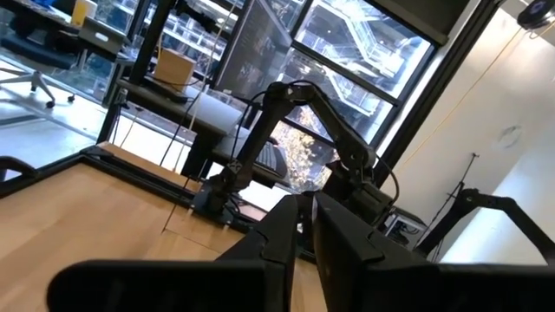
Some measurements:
| the spot at (284, 36)-the spot at (120, 24) closer to camera | The spot at (284, 36). |
| camera-to-spot at (163, 64) distance | 1.21 m. |
| the spot at (314, 85) or the spot at (502, 259) nearer camera | The spot at (314, 85). |
| the spot at (359, 12) camera distance | 3.13 m. |
